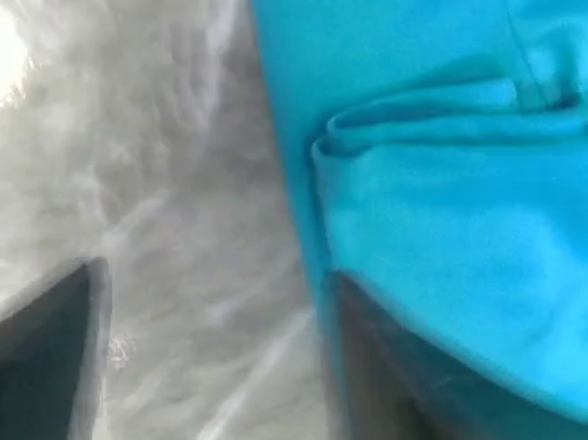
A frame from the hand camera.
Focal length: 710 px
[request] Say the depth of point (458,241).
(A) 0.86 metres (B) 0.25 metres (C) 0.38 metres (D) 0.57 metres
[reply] B
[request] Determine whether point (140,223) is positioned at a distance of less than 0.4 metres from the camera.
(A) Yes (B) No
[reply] A
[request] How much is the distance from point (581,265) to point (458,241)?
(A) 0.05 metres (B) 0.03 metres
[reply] A
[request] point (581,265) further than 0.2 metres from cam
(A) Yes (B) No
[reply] A
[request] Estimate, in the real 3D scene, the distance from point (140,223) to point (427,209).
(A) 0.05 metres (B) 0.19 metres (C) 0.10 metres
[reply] C
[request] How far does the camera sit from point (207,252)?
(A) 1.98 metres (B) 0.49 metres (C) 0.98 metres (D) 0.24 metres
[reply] D
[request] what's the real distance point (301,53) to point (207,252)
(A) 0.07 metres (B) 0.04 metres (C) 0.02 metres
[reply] A
